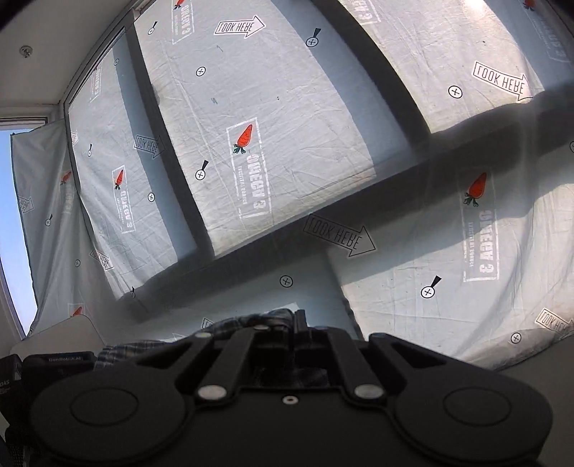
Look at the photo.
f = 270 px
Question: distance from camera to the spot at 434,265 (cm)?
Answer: around 47.6 centimeters

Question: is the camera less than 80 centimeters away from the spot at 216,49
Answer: yes

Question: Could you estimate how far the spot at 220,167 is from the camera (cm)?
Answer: around 54.3 centimeters

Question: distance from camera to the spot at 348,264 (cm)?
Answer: around 54.1 centimeters

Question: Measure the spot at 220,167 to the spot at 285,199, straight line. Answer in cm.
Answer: around 16.4 centimeters

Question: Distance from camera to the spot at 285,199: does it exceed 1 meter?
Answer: no

